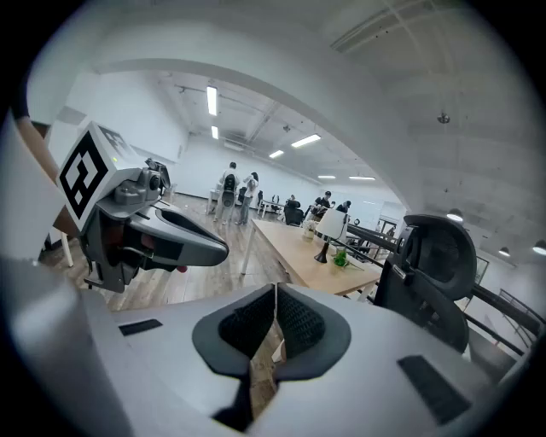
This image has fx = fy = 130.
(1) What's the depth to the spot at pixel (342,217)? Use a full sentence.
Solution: Measured from the camera, the spot at pixel (342,217) is 78 cm away.
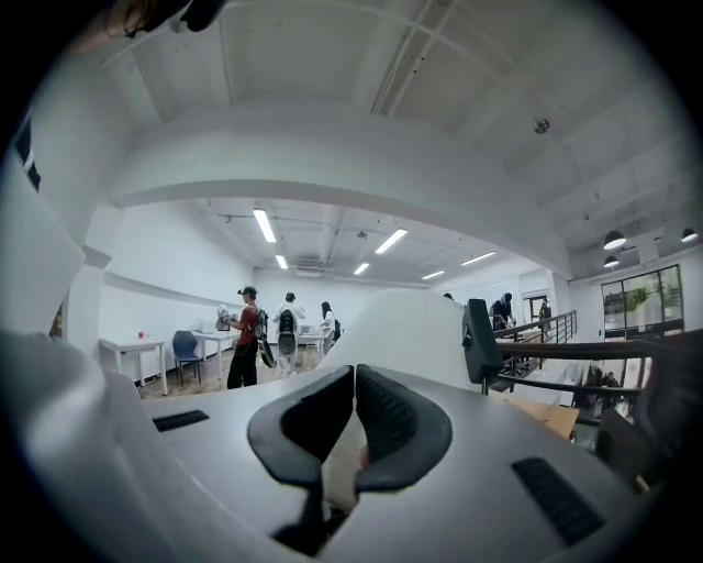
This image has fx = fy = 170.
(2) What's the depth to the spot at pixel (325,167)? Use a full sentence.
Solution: Measured from the camera, the spot at pixel (325,167) is 123 cm away.
